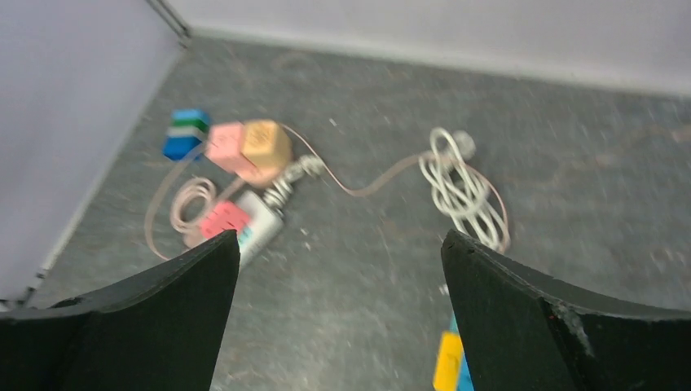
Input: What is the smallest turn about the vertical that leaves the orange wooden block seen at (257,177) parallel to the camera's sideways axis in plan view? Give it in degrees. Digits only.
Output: 0
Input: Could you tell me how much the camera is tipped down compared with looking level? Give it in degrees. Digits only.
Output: 63
